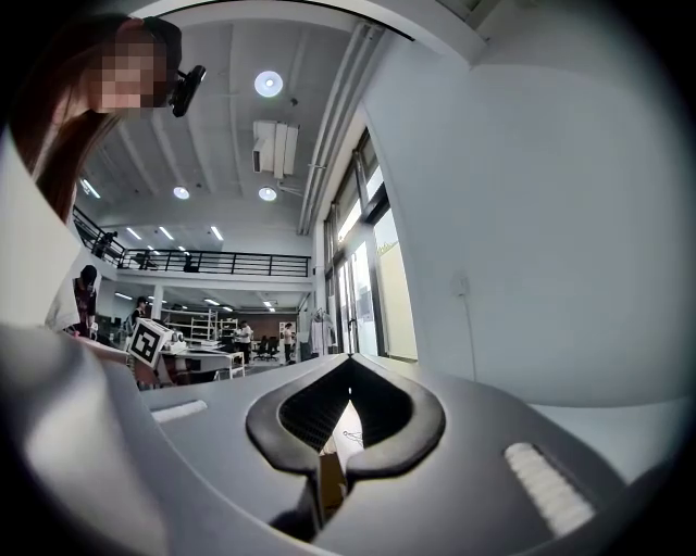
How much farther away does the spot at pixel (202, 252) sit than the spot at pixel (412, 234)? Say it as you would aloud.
Thirteen feet.
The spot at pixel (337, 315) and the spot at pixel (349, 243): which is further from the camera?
The spot at pixel (337, 315).
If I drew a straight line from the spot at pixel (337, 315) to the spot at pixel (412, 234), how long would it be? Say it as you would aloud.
Ten feet.
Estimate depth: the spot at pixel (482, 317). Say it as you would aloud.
Two feet.
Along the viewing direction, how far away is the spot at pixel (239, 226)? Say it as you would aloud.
Eighteen feet.
